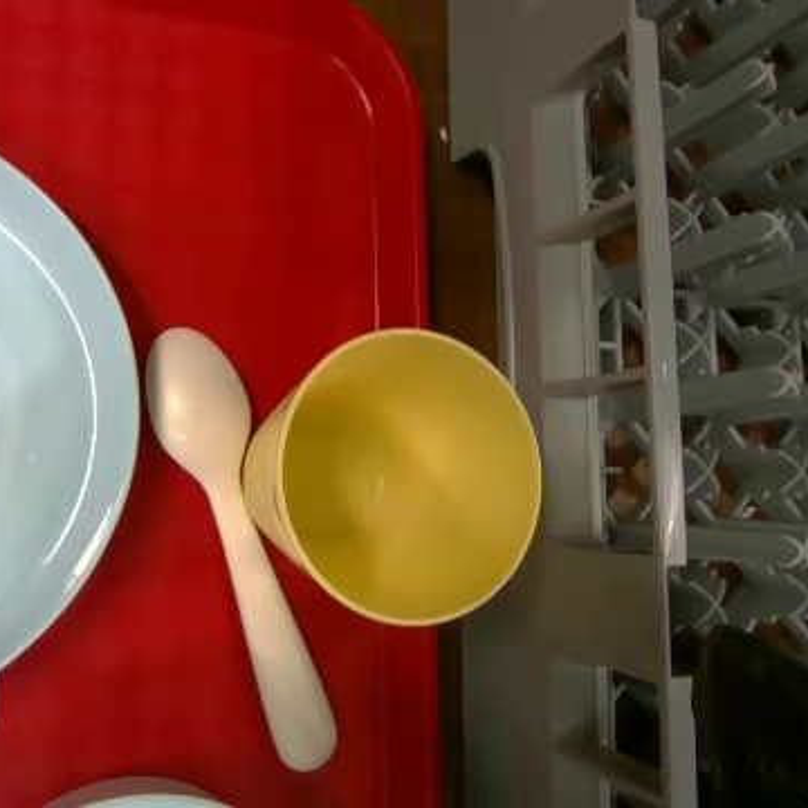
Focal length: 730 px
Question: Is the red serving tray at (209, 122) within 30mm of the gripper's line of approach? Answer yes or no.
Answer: No.

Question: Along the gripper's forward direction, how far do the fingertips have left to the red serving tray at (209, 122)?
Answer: 0.216m in the pointing direction.

